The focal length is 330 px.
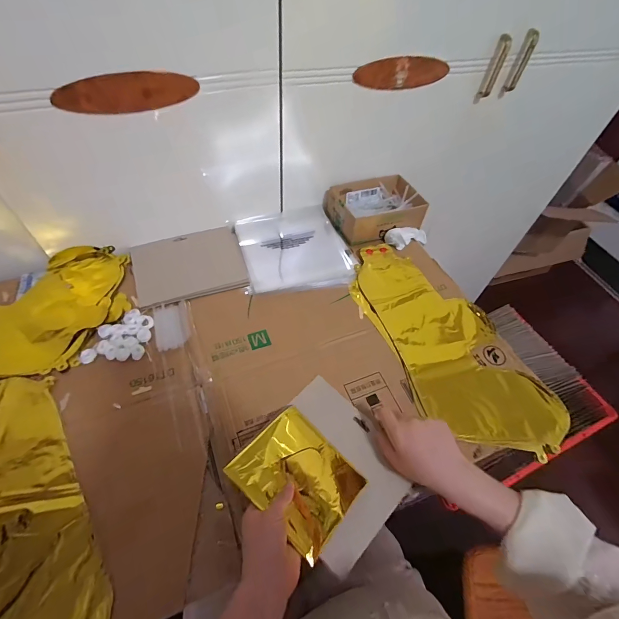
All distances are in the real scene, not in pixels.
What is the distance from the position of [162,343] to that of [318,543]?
14.24 inches

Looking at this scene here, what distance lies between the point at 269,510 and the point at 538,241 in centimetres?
142.5

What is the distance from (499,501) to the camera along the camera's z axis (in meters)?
0.362

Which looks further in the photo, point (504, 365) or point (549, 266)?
point (549, 266)

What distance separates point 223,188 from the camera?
71.5 cm

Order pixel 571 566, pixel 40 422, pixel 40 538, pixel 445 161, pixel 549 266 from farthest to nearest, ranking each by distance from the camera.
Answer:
pixel 549 266 → pixel 445 161 → pixel 40 422 → pixel 40 538 → pixel 571 566

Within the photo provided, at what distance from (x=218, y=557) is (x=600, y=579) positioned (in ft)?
1.286

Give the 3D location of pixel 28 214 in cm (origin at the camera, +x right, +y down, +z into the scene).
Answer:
(-47.4, -16.0, 55.6)

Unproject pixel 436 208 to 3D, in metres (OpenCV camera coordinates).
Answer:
(0.522, -0.415, 1.358)

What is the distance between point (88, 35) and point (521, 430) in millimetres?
904

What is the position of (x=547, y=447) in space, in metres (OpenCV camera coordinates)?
(0.352, 0.204, 0.487)

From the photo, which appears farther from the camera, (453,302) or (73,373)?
(453,302)

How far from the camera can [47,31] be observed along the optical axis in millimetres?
484

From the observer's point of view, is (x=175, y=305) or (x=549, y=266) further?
(x=549, y=266)

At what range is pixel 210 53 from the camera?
0.583 meters

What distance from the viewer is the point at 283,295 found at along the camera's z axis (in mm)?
606

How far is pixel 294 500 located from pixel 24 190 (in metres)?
0.621

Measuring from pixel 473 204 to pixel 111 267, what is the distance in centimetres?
124.7

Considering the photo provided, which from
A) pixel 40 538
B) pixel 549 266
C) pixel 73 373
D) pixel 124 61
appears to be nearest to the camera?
pixel 40 538

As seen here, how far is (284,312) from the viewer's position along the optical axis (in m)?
0.583

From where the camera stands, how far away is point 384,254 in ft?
2.256

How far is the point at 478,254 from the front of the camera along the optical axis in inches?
53.94

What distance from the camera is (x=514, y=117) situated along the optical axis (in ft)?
3.495
